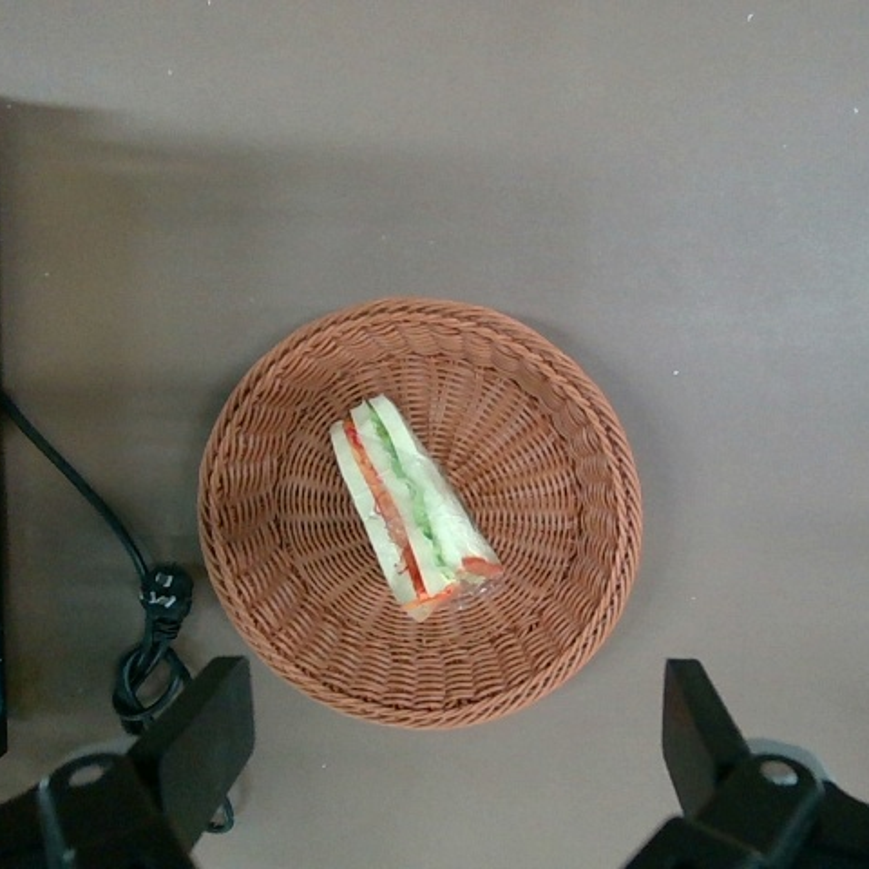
| side shift to align with the sandwich @ (x=435, y=560) (inches; use signs: + is right) | -1.3 |
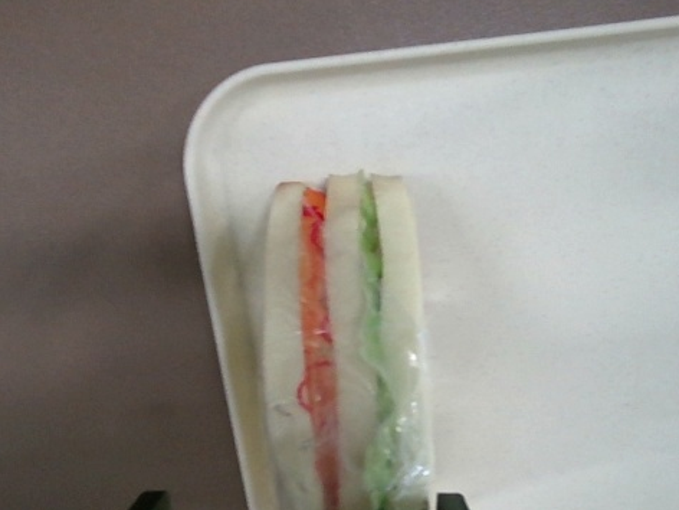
| side shift to align with the tray @ (x=604, y=177) (inches; use signs: + is right) | 4.3 |
